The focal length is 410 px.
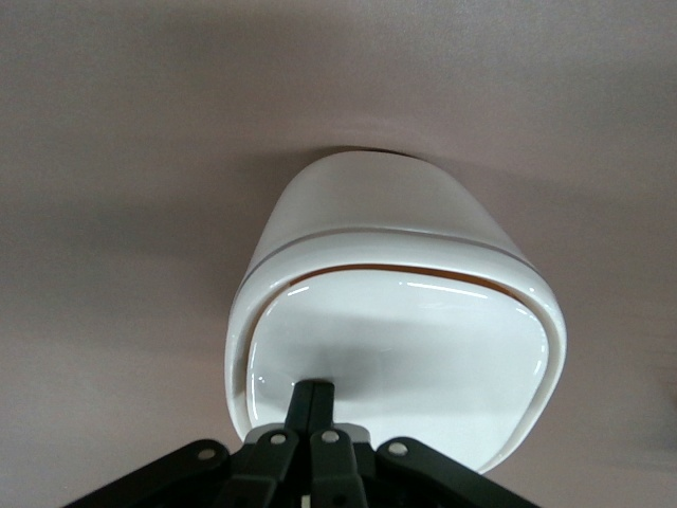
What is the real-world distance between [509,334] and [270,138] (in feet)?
0.579

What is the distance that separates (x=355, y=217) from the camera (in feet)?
0.485

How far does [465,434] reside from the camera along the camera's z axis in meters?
0.165

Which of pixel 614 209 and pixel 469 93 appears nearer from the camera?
pixel 469 93

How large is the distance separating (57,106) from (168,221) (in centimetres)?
9.0

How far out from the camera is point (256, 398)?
15.5cm

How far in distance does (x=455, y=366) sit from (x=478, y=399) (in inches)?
0.84

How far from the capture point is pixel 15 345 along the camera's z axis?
1.096ft

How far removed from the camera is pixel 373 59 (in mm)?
223

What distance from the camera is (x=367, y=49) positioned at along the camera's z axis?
22.1 cm

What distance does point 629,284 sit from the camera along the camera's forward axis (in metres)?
0.295

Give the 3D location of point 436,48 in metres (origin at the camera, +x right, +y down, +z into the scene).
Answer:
(0.051, -0.112, 0.220)

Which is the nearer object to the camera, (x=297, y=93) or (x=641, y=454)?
(x=297, y=93)

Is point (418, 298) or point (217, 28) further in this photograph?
point (217, 28)

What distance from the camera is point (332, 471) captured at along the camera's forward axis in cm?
9.1

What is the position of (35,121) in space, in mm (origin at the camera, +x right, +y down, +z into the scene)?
(-185, -80, 242)

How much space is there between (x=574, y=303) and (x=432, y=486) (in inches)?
10.52
